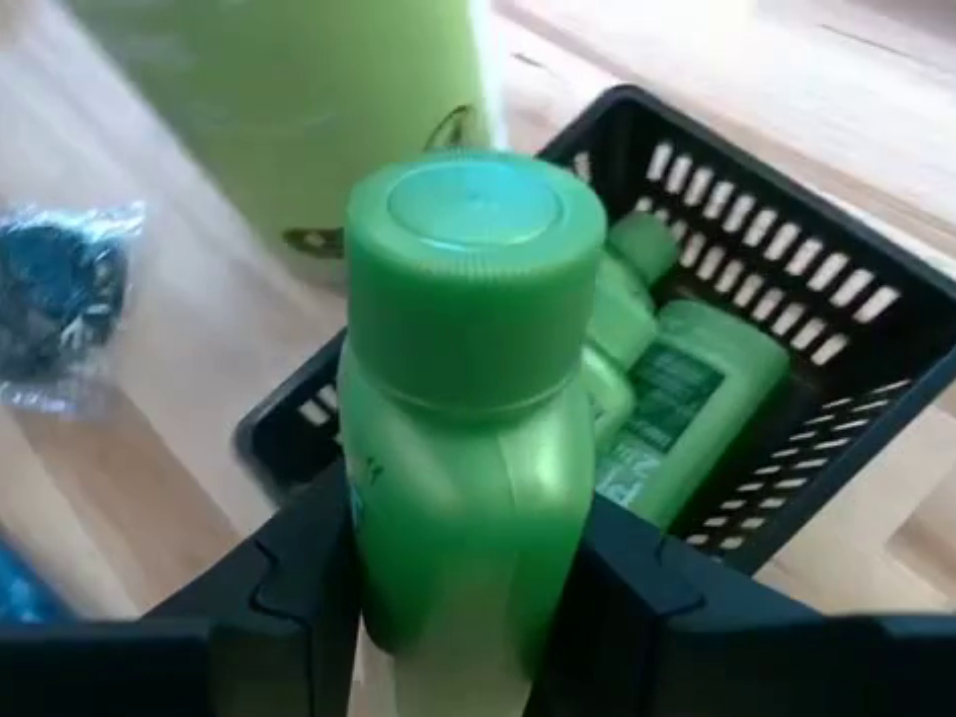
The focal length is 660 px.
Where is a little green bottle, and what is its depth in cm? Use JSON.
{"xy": [468, 406], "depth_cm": 5.8}
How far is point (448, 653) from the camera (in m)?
0.071
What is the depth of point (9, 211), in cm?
31.1
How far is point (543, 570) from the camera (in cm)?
6.4
